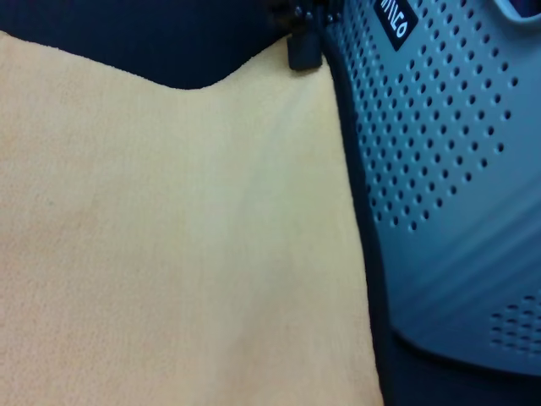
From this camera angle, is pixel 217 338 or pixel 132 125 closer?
pixel 217 338

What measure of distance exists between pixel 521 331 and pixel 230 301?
0.137 meters

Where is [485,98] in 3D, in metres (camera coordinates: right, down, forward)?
(0.086, -0.044, 0.213)

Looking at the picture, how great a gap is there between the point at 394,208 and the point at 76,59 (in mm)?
183

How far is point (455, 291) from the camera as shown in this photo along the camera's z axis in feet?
0.757

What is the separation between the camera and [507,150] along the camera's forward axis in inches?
7.96

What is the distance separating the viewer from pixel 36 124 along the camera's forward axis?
240mm

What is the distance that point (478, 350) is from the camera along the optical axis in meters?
0.258

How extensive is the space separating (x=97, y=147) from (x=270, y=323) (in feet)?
0.382

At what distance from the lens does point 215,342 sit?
21.2cm

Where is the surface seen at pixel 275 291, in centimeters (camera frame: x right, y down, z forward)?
(0.0, 3.9, 22.7)

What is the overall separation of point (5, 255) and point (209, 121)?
12.2cm

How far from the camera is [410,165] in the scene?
0.810 feet

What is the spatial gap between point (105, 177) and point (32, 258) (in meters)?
0.050

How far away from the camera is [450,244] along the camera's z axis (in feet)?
0.740

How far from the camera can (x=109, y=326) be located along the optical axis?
20.0cm

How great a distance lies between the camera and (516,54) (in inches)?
7.93

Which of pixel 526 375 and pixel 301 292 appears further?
pixel 526 375

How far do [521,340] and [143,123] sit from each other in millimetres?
216

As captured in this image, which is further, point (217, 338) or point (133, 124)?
point (133, 124)

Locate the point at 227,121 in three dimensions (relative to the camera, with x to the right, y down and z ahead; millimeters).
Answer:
(-26, -45, 279)
